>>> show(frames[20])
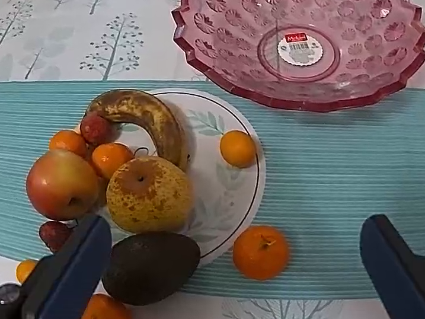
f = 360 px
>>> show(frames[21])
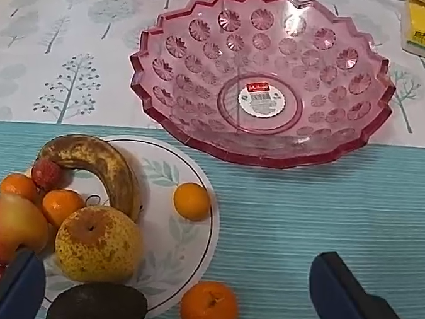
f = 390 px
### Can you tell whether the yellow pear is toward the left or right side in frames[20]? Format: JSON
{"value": "left"}

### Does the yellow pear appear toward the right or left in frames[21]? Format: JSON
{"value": "left"}

